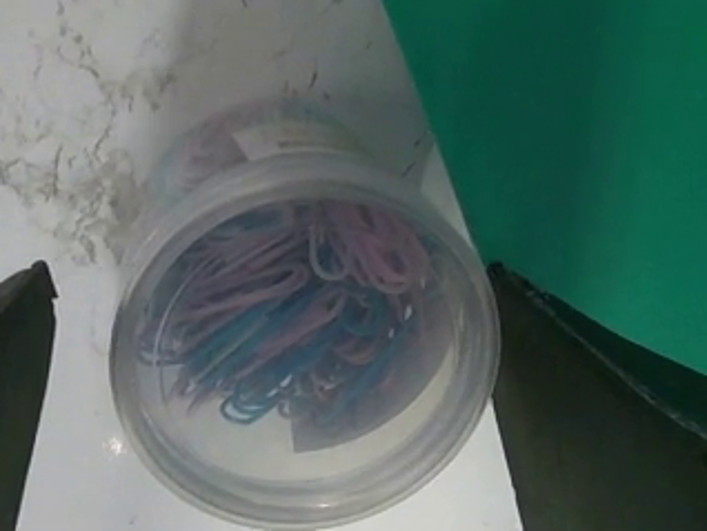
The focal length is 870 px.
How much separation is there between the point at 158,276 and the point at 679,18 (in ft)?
0.293

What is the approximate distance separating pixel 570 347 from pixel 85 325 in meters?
0.108

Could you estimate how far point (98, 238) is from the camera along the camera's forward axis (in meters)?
0.173

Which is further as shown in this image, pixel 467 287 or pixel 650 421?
pixel 467 287

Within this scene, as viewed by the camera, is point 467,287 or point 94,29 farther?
point 94,29

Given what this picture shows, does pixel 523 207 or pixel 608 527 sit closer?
pixel 608 527

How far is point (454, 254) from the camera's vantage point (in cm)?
13.3

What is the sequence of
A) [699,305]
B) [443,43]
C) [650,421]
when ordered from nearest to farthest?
[650,421] → [443,43] → [699,305]

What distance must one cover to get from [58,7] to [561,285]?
4.06 inches

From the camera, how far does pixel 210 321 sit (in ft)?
0.436

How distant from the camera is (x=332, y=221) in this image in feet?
0.429

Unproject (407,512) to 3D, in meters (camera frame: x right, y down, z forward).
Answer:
(0.012, 0.058, 0.214)

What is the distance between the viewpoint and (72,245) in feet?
0.565

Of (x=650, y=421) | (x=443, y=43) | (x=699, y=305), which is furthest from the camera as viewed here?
(x=699, y=305)

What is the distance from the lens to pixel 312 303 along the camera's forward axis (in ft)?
0.443

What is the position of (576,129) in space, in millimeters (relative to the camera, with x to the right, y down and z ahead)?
(36, -22, 141)

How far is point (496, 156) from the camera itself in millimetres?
142

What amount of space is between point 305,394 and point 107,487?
7.8cm

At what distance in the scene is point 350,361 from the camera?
13.9 cm

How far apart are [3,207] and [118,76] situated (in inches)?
1.39

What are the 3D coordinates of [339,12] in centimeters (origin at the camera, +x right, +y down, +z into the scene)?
(-0.3, -4.9, 16.5)

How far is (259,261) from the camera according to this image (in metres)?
0.131

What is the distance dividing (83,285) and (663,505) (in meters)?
0.125
